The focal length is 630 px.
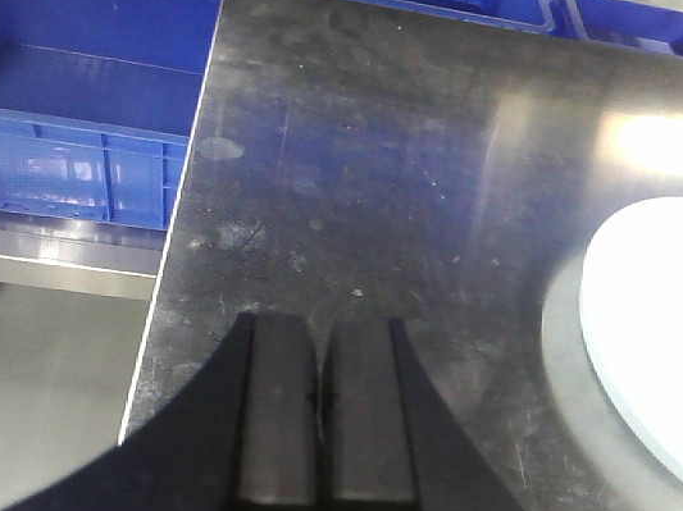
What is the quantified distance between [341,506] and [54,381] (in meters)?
1.13

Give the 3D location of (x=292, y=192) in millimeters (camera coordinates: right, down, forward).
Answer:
(-26, -34, 337)

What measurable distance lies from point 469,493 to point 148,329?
8.81 inches

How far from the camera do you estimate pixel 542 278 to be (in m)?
0.34

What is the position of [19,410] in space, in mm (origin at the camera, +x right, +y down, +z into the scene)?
(-526, 254, 1033)

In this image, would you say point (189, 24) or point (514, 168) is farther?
point (189, 24)

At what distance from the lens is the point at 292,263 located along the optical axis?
1.016 feet

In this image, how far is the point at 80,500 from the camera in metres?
0.07

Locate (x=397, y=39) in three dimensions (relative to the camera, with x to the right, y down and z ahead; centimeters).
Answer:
(4.0, -15.2, 44.1)

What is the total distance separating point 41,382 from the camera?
1069 millimetres

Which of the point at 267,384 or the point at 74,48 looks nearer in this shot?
the point at 267,384

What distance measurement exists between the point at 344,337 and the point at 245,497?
34mm

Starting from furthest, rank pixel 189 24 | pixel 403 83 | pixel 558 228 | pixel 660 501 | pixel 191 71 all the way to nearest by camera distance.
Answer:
pixel 191 71, pixel 189 24, pixel 403 83, pixel 558 228, pixel 660 501

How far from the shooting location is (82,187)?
72.1 cm

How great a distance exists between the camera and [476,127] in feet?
1.32

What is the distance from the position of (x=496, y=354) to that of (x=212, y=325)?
13.1cm

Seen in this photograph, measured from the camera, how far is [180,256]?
299 millimetres

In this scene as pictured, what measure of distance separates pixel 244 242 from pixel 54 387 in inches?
35.65

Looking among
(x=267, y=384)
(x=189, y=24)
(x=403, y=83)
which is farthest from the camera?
(x=189, y=24)

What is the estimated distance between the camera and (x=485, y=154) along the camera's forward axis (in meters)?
0.39

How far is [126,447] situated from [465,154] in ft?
1.09

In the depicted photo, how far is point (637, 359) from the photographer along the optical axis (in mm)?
312

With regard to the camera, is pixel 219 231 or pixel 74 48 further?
pixel 74 48
